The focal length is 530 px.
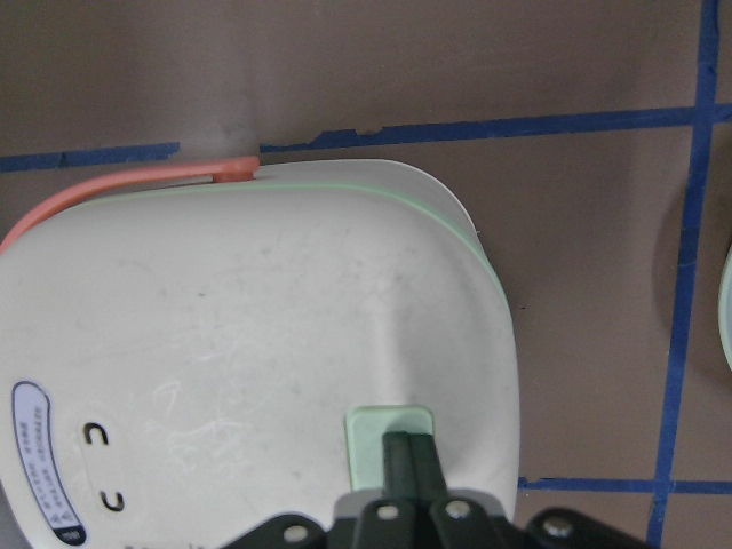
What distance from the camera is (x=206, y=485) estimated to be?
0.165 m

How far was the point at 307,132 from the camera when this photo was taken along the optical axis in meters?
0.312

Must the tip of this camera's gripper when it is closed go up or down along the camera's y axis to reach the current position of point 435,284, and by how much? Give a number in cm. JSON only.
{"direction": "up", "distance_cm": 5.6}

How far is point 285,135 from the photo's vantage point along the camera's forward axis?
31.4cm

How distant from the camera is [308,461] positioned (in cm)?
15.9

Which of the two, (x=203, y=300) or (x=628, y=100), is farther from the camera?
(x=628, y=100)

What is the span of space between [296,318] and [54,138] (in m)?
0.277

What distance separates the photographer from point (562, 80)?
0.936ft

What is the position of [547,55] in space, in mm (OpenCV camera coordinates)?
(93, -116, 283)

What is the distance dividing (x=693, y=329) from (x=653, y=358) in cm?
2.8

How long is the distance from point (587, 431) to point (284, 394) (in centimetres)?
26.3

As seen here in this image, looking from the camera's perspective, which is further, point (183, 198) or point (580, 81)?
point (580, 81)

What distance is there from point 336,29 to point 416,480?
9.82 inches

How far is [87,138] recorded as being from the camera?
330 mm

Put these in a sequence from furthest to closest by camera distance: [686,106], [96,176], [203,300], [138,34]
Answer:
[96,176] → [138,34] → [686,106] → [203,300]

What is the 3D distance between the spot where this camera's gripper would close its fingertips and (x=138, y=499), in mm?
88

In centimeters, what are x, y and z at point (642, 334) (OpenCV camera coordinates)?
(16.4, 3.9, 32.1)

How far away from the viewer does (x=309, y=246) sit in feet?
0.475

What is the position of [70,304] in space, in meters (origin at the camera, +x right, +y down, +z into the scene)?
(-0.089, 0.010, 0.155)

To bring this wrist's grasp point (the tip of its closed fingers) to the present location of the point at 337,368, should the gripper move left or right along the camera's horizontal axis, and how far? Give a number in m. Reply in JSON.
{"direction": "left", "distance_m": 0.021}

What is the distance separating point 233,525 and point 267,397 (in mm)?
50

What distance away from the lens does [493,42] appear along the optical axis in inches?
11.20

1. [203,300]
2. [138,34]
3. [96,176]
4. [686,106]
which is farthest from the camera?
[96,176]

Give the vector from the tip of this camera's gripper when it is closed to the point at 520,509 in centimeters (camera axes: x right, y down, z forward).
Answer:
(9.3, 10.7, 21.0)

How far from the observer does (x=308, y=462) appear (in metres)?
0.159
